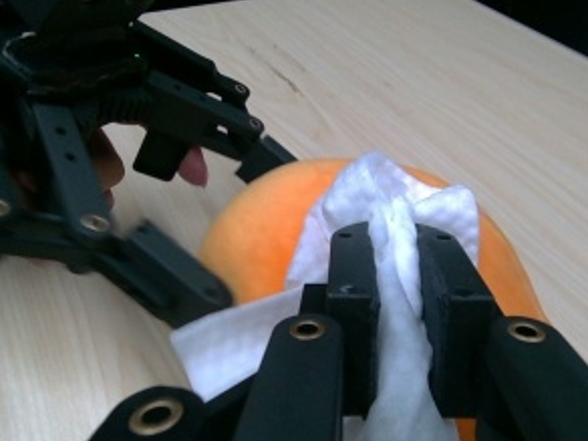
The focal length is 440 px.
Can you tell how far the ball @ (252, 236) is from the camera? about 12.9 centimetres
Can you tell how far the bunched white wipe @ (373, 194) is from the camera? about 11.2 centimetres
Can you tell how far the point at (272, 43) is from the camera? about 44.6 centimetres
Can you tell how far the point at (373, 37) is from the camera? about 46.9 centimetres
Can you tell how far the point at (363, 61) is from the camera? about 42.7 centimetres
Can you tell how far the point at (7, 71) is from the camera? about 14.5 centimetres
